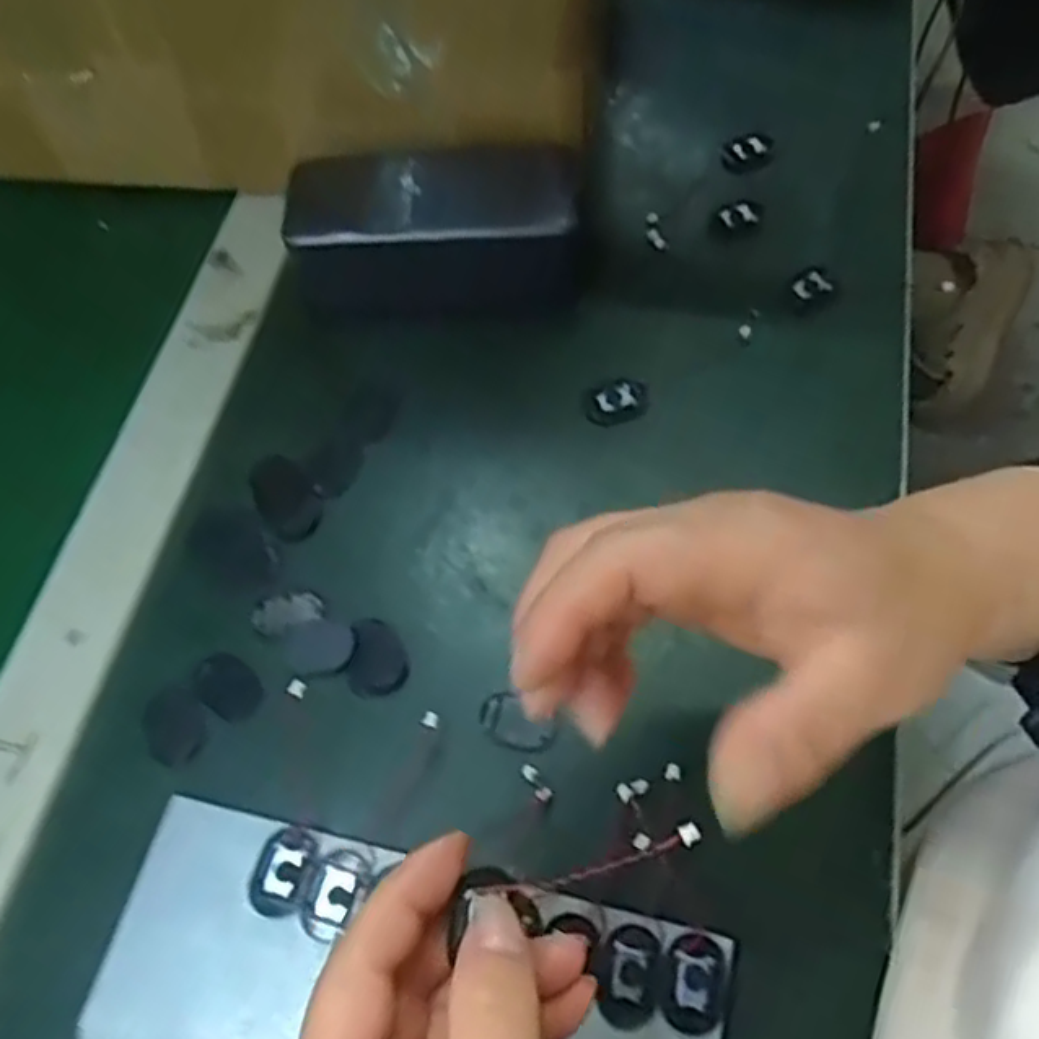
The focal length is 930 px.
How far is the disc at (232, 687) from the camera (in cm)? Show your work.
Endpoints: (199, 663), (256, 709)
Actual size ≈ 2.8 cm
Apparent size = √((256 - 199)² + (709 - 663)²) = 73 px
Distance from the camera = focal length · actual size / apparent size = 930 · 2.8 / 73 = 35.7 cm
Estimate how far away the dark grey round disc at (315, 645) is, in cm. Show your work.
Endpoints: (283, 648), (354, 648)
Actual size ≈ 2.7 cm
Apparent size = 354 - 283 = 71 px
Distance from the camera = focal length · actual size / apparent size = 930 · 2.7 / 71 = 35.4 cm
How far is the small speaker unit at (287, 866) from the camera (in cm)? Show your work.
Endpoints: (298, 827), (265, 916)
Actual size ≈ 3.2 cm
Apparent size = √((298 - 265)² + (916 - 827)²) = 95 px
Distance from the camera = focal length · actual size / apparent size = 930 · 3.2 / 95 = 31.3 cm
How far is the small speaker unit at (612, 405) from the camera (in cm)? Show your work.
Endpoints: (584, 403), (648, 402)
Actual size ≈ 2.8 cm
Apparent size = √((648 - 584)² + (403 - 402)²) = 64 px
Distance from the camera = focal length · actual size / apparent size = 930 · 2.8 / 64 = 40.7 cm
